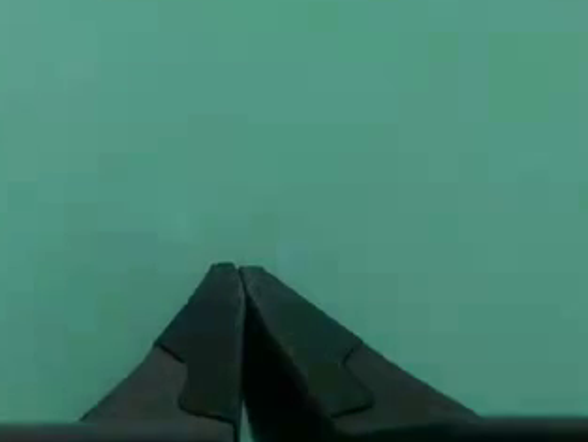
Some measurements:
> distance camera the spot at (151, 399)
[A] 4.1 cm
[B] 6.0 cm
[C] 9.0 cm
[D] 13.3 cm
[B] 6.0 cm
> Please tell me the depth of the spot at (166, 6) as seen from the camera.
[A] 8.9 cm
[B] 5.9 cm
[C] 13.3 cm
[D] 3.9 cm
[C] 13.3 cm
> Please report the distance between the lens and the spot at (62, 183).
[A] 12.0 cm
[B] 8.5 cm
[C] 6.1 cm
[A] 12.0 cm
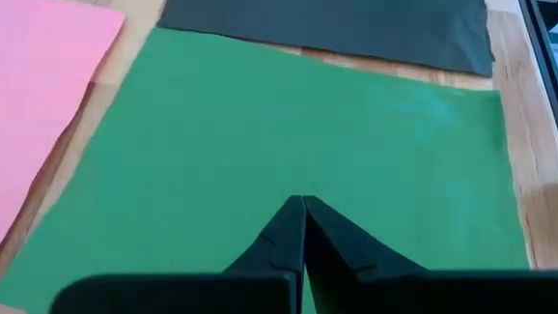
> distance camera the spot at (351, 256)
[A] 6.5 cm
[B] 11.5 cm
[A] 6.5 cm
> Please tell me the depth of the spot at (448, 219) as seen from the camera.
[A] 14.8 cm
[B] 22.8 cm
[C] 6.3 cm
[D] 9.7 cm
[B] 22.8 cm
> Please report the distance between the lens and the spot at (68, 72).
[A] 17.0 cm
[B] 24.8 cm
[B] 24.8 cm
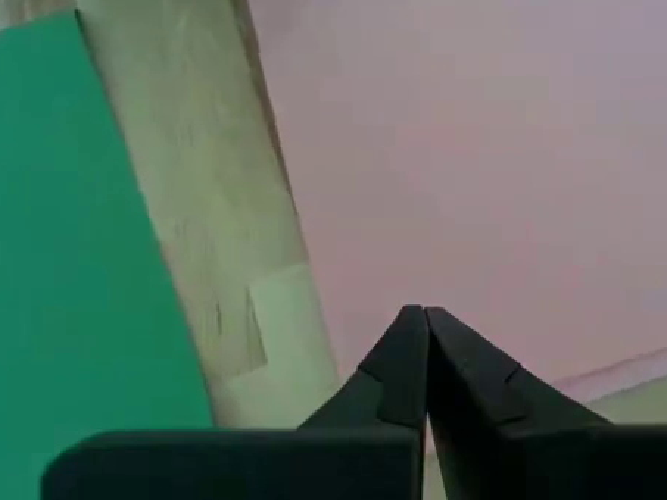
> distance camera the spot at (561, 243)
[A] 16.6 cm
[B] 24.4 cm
[A] 16.6 cm
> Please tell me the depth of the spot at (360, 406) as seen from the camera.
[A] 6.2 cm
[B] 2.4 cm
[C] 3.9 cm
[A] 6.2 cm
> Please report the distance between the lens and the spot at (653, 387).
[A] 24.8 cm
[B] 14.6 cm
[B] 14.6 cm
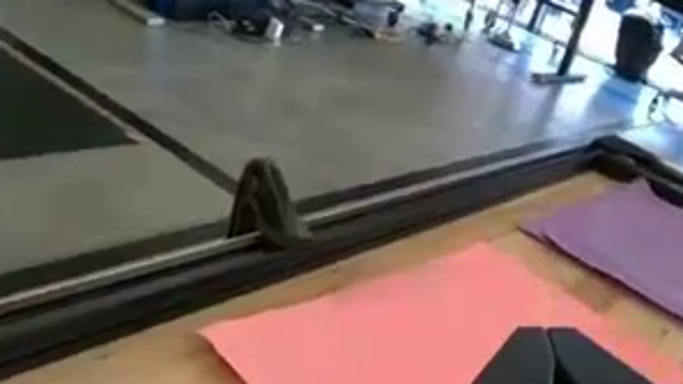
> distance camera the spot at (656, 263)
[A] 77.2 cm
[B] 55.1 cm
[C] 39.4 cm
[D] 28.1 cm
[B] 55.1 cm
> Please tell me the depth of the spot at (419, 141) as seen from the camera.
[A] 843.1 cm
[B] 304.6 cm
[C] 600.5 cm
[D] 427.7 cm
[B] 304.6 cm
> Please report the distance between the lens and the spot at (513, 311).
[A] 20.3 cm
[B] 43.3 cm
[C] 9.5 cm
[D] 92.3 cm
[B] 43.3 cm
